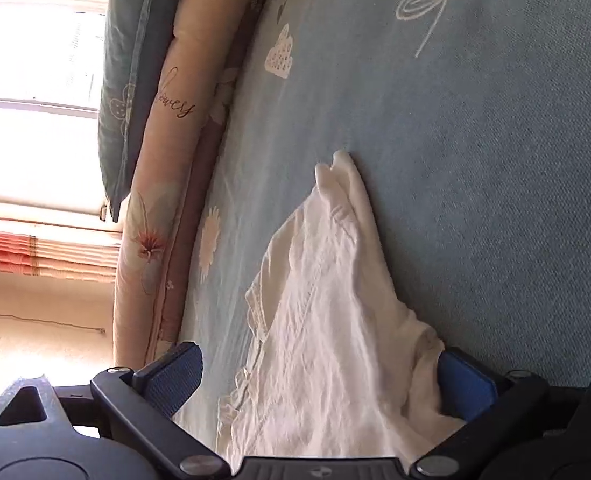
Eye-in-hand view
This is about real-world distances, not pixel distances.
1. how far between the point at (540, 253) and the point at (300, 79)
28.3 centimeters
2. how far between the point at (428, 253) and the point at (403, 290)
2.1 centimeters
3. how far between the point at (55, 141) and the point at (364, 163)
262.6 centimeters
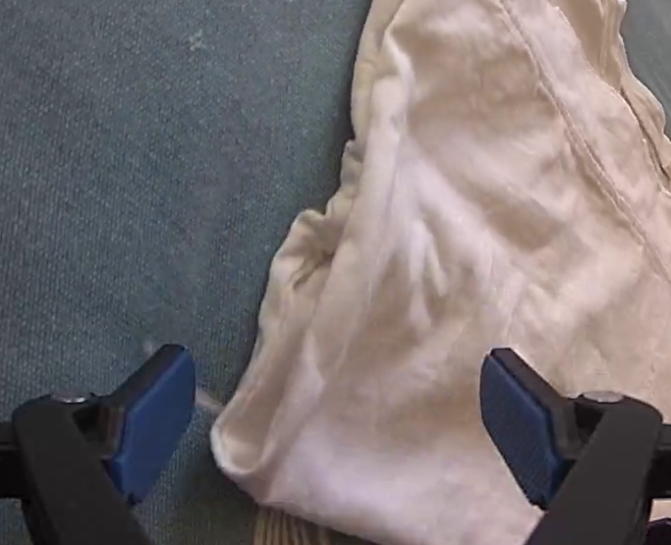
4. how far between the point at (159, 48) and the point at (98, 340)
6.5 centimeters
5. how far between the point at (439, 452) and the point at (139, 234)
10.1 centimeters
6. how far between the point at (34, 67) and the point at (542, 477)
12.0 centimeters
